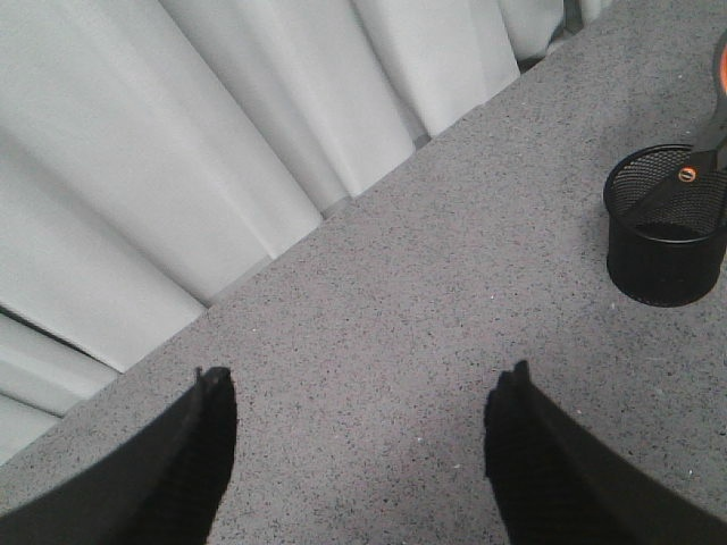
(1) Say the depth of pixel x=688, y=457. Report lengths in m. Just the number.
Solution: 0.383
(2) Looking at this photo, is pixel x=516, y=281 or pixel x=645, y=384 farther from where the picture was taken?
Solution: pixel x=516, y=281
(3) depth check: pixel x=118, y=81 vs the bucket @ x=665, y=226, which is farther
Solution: bucket @ x=665, y=226
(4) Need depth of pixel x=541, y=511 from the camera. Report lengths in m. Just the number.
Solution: 0.088
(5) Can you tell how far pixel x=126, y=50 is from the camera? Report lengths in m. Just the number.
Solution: 0.380
